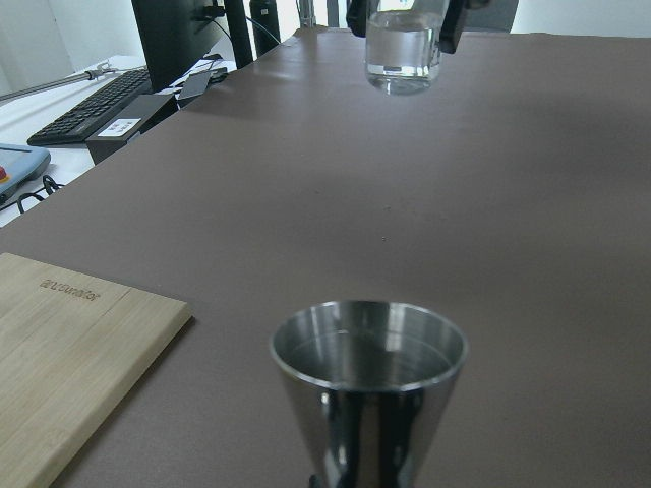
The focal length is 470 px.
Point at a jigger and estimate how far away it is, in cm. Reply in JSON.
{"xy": [369, 368], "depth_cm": 15.3}
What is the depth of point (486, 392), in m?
0.351
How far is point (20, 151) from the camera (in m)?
0.916
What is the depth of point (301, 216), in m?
0.553
